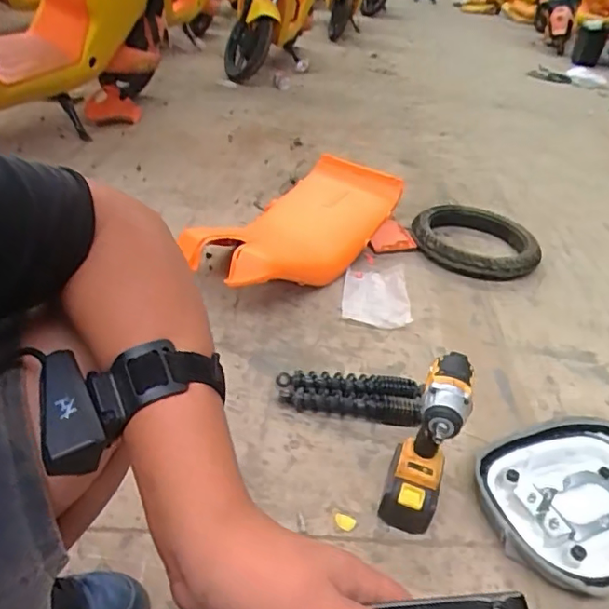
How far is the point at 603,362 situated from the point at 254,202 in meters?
0.99

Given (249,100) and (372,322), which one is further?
(249,100)

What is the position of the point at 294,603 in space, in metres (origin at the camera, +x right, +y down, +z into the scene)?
(-0.005, 0.138, 0.254)

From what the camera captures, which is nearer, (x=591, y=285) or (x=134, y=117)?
(x=591, y=285)

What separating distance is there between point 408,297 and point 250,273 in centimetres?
41.9

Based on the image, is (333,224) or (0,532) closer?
(0,532)

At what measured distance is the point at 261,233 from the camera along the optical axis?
4.774ft

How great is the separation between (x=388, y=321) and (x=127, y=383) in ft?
3.23

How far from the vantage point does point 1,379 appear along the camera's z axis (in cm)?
37.2

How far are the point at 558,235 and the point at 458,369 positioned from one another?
1.25m

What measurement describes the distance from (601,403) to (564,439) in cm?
18.9

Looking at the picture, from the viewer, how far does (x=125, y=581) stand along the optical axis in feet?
2.19

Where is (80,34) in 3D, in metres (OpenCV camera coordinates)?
(-0.719, -0.866, 1.767)

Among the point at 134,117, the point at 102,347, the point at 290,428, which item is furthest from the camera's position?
the point at 134,117

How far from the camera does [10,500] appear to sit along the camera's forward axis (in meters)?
0.37

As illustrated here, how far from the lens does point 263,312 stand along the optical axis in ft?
4.07

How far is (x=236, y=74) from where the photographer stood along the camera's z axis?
8.128ft

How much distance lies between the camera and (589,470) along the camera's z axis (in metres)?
0.97

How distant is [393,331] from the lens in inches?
49.38

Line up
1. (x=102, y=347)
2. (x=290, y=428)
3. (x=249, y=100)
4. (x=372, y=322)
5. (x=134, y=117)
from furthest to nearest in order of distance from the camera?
(x=249, y=100)
(x=134, y=117)
(x=372, y=322)
(x=290, y=428)
(x=102, y=347)

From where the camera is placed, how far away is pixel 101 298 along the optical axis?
0.35 metres

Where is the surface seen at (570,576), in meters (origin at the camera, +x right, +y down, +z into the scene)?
(0.379, 0.389, 0.785)

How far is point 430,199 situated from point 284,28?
127.2 cm
